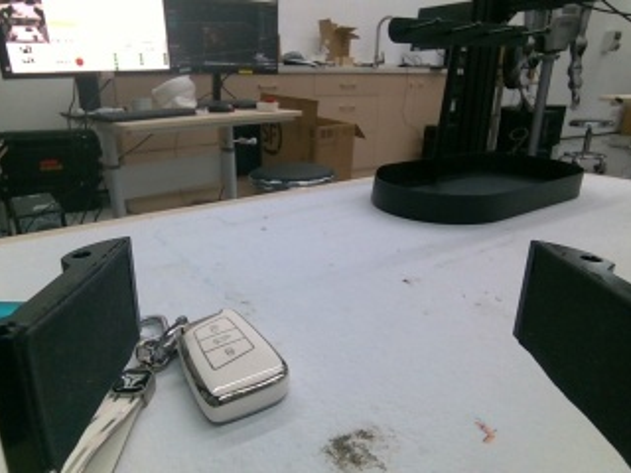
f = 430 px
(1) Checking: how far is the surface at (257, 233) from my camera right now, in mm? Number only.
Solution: 396
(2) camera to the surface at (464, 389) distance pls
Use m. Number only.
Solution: 0.205
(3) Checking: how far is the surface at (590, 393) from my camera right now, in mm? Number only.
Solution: 80
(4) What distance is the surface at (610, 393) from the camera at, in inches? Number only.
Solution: 3.0
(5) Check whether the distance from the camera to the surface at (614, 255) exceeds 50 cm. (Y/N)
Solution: N
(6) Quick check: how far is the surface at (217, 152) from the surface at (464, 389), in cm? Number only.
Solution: 207.6
